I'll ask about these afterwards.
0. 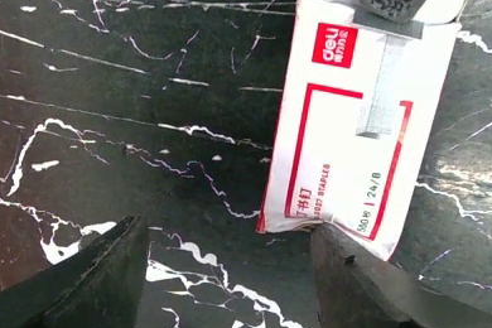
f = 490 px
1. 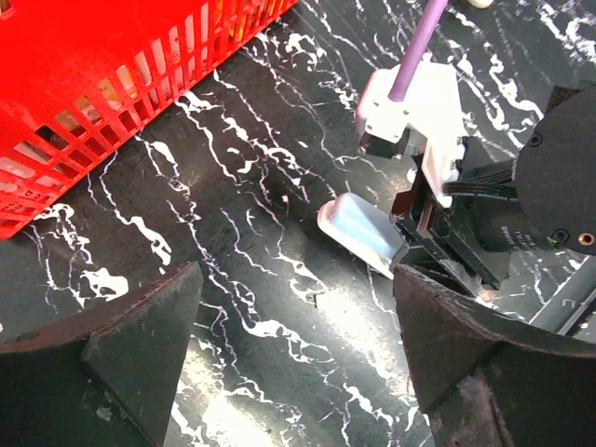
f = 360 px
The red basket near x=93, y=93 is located 19 cm from the end effector's fingertips.
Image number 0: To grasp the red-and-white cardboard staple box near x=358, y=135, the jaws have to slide right.
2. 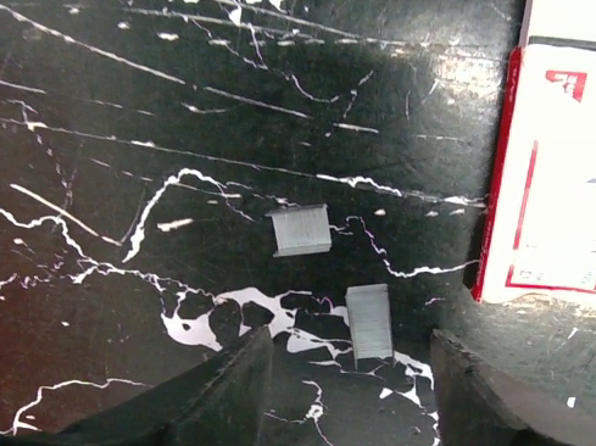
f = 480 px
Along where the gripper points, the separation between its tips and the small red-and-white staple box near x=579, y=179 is 2 cm.
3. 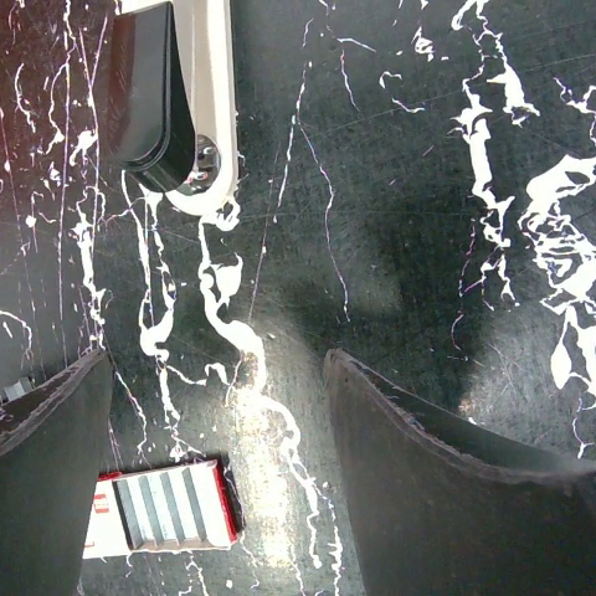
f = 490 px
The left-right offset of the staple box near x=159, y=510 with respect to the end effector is 3 cm left.
